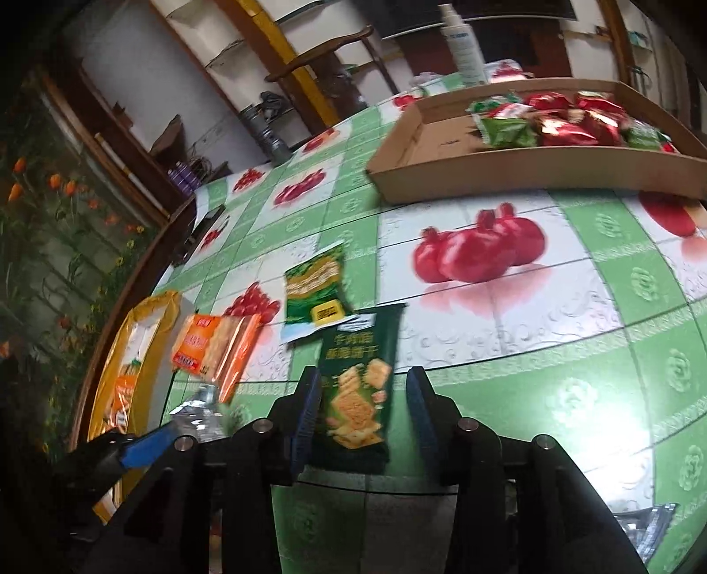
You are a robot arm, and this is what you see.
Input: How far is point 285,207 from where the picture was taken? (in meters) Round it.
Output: 0.33m
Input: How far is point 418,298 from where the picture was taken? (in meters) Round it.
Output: 0.16m
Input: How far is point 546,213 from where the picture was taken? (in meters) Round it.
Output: 0.14m
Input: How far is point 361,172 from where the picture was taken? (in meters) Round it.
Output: 0.29m
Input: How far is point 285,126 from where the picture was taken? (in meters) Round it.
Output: 1.26m
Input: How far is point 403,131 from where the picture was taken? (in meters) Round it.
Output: 0.25m
